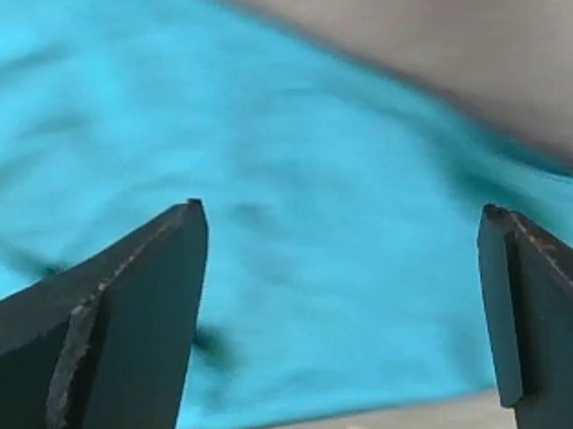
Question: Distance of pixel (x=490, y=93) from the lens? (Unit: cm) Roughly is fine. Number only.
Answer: 22

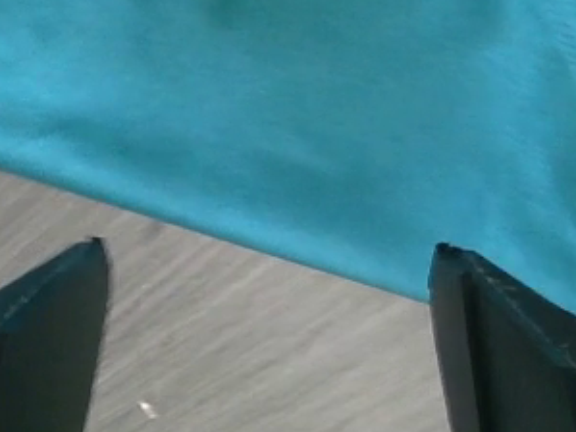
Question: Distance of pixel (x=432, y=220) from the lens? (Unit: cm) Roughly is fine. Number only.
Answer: 20

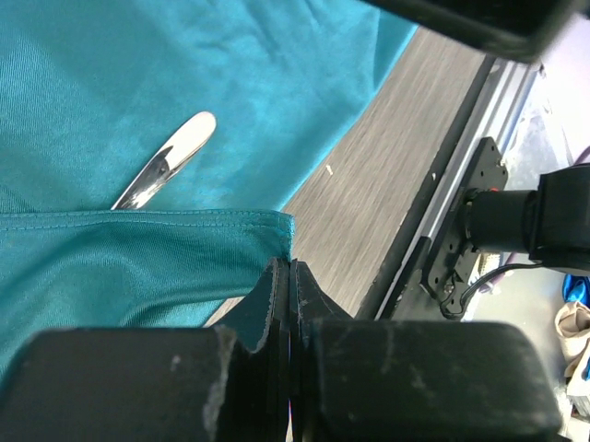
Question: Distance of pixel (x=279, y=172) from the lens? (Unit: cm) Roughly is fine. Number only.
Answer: 24

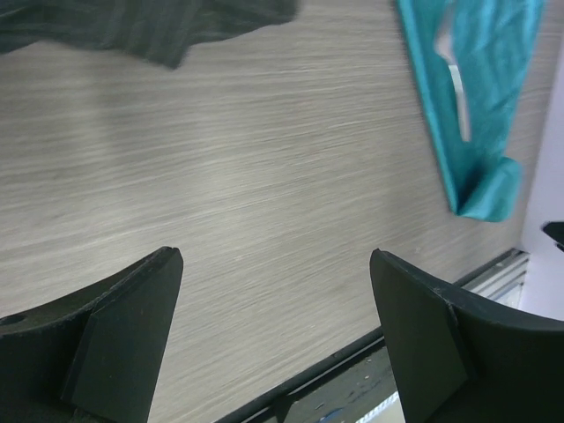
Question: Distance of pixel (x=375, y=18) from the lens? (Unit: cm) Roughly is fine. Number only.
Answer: 33

